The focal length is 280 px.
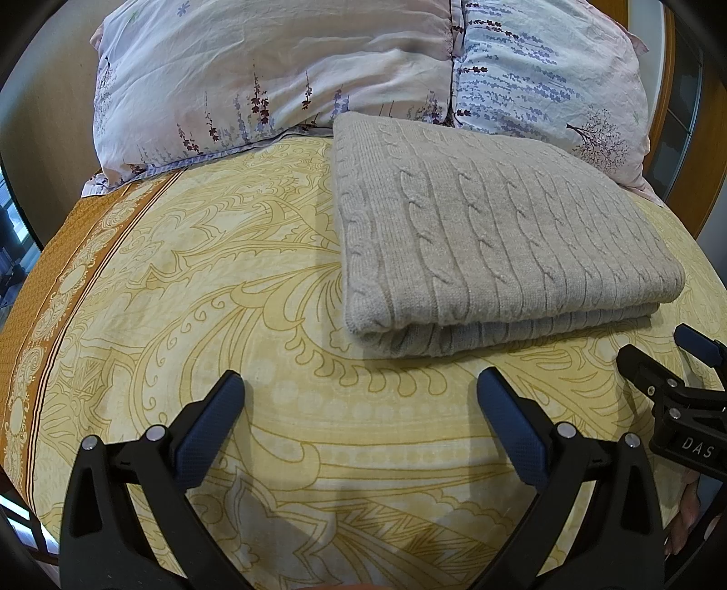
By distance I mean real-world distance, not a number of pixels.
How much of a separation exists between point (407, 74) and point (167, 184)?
1.010ft

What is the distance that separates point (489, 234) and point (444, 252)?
0.027 m

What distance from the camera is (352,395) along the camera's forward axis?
105 mm

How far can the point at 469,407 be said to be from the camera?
10.0 centimetres

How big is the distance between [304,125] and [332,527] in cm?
35.6

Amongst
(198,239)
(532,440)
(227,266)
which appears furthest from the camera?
(198,239)

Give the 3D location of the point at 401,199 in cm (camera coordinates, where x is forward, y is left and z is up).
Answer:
(11.3, -1.6, 4.1)

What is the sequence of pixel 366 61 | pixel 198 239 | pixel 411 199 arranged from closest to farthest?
pixel 411 199 → pixel 198 239 → pixel 366 61

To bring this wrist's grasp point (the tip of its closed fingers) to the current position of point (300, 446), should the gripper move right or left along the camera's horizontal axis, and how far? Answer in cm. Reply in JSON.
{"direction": "left", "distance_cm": 2.3}

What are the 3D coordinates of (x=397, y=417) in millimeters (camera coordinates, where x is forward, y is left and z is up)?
(99, -13, -46)

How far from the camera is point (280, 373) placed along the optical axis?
0.110 m

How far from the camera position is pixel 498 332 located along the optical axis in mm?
113

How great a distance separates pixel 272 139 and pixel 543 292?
1.045 feet

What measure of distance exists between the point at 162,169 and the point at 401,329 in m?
0.392

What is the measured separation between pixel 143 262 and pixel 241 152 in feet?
0.645

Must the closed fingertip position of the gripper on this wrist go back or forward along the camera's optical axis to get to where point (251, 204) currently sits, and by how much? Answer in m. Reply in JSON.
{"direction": "forward", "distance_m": 0.067}

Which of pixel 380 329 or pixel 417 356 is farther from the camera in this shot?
pixel 417 356

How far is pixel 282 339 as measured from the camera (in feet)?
0.396

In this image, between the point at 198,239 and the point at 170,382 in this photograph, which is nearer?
the point at 170,382

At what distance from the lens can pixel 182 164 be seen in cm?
28.5

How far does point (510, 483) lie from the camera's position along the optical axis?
7.8cm

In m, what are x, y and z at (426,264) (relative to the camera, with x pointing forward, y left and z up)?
(0.097, -0.023, 0.011)

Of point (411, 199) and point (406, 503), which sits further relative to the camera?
point (411, 199)

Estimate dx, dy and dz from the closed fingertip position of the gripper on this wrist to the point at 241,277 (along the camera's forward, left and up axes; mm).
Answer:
(14, 67, 45)

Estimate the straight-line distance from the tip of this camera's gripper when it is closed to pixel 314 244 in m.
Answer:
0.077

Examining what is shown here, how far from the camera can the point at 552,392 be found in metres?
0.102

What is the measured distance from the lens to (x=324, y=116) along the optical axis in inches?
10.60
